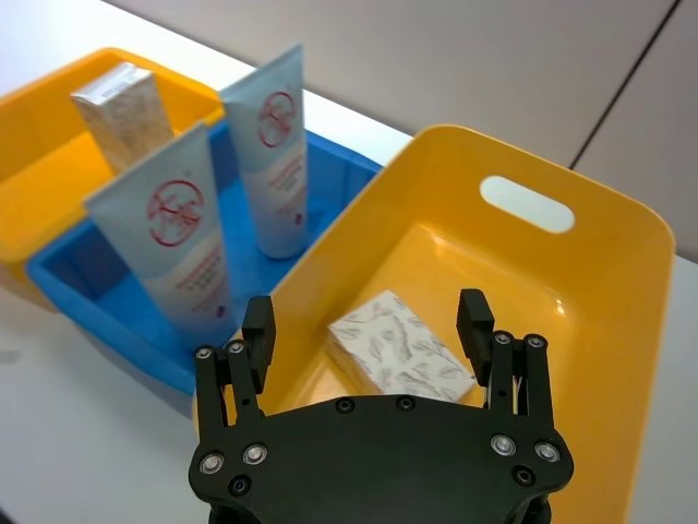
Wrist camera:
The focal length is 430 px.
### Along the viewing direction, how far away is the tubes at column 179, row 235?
approximately 23.8 centimetres

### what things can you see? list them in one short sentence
there's a black gripper, two yellow bins, a blue bin, two squeeze tubes and two small patterned boxes on a white table.

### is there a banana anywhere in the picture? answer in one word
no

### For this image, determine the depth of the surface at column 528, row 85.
approximately 38.4 centimetres

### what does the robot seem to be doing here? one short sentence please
it seems to be sorting small packages between bins, picking up or dropping off a leaf-print box.

